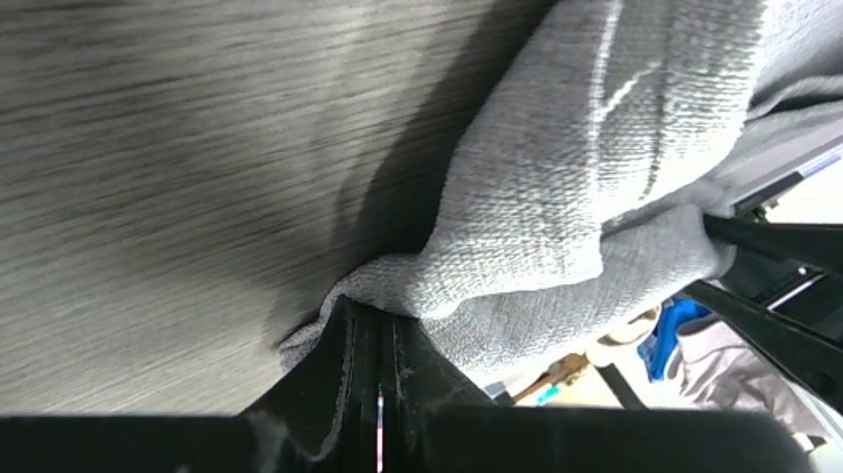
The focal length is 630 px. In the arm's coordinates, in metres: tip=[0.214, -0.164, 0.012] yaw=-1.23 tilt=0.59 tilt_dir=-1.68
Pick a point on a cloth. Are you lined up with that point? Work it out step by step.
Cloth: at (589, 166)
Spot straight below the gripper: (363, 283)
Offset right in the picture ≈ 0.022 m
Offset up in the picture ≈ 0.069 m
Picture right, in the arm's axes = (cos(yaw), sin(yaw)) = (cos(-1.23), sin(-1.23)) = (0.334, -0.942)
Picture up, in the arm's axes = (-sin(yaw), cos(yaw)) = (0.942, 0.334)
Move = offset right × picture right + offset up × picture up = 0.022 × (0.334, -0.942) + 0.069 × (0.942, 0.334) = (0.072, 0.002) m
New position = tip + move = (0.214, -0.164) + (0.072, 0.002) = (0.286, -0.162) m
Length of the move = √(0.072² + 0.002²) = 0.072 m
Lined up (within 0.02 m)? 0.072 ≥ 0.02, so no
